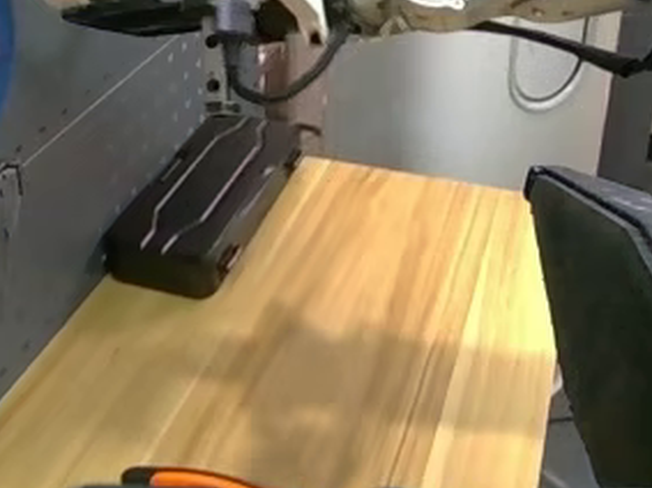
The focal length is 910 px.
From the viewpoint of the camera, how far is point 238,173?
2.183ft

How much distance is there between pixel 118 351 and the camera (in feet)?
1.812

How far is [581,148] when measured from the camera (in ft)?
3.936

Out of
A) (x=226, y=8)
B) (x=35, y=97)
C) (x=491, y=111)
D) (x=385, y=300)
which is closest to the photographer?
(x=226, y=8)

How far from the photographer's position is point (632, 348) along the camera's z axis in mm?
99

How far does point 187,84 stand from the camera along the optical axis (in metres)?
0.686

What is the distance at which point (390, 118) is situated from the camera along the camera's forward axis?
3.702 feet

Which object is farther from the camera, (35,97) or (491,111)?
(491,111)

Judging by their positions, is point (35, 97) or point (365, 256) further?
point (365, 256)

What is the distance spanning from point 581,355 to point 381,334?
0.467 metres

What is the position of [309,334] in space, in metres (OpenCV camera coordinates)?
(-0.012, 0.055, 0.574)

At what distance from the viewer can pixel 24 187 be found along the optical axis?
495mm

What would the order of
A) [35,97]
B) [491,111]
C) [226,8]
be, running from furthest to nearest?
[491,111]
[35,97]
[226,8]

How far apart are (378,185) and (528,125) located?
443mm

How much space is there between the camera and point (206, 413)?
1.683 feet

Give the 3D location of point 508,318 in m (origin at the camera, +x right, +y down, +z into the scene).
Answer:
(0.111, 0.045, 0.596)

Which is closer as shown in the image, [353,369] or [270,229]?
[353,369]

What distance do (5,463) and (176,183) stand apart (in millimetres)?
246

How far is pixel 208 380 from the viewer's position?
0.534 m

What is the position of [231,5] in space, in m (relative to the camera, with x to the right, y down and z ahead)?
(-0.040, -0.100, 0.373)

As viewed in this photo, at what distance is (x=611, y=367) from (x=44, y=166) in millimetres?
454

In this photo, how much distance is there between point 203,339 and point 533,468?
0.659 feet

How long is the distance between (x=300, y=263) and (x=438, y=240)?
4.08 inches
